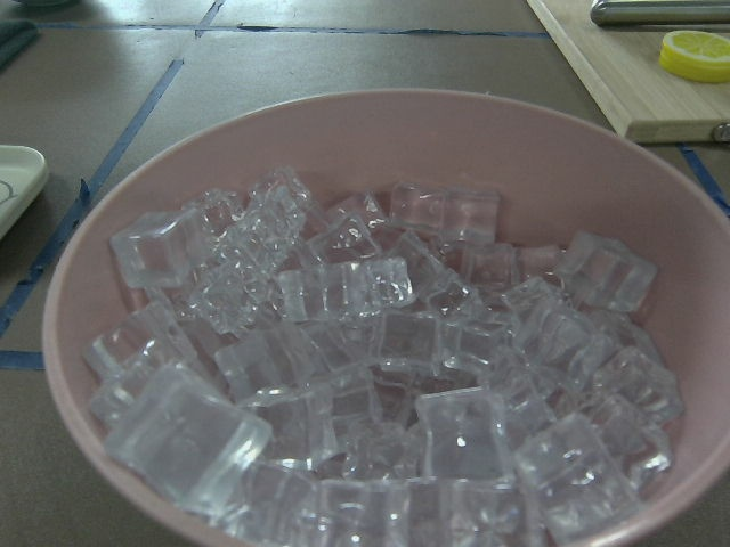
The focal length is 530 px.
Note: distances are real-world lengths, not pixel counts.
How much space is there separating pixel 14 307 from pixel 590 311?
27.6cm

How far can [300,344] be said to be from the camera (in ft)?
0.642

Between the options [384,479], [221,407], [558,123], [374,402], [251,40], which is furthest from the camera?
[251,40]

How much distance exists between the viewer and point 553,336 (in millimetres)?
190

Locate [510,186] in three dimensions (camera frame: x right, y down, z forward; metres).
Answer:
(0.064, -0.040, 0.233)

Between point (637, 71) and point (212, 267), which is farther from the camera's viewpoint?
point (637, 71)

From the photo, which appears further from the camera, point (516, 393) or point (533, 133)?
point (533, 133)

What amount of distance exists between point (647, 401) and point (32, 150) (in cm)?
37.5

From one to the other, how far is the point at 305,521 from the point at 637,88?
401 millimetres

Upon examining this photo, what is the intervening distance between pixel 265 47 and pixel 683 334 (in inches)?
17.43

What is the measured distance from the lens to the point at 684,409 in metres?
0.155

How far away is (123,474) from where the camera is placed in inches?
4.62

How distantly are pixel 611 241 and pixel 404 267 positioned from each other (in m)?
0.081

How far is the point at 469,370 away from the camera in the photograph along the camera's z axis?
0.200 m

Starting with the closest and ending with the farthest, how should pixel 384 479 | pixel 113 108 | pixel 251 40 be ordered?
pixel 384 479
pixel 113 108
pixel 251 40

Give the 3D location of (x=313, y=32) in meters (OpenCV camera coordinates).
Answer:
(-0.051, -0.239, 0.518)

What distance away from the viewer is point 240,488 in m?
0.139

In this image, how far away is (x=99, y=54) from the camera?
0.488 meters

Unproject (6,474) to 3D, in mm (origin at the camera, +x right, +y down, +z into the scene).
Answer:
(-144, 79, 211)

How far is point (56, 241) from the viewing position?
309 millimetres

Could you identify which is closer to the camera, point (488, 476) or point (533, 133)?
point (488, 476)

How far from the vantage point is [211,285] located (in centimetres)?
19.5

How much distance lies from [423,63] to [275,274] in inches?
13.02
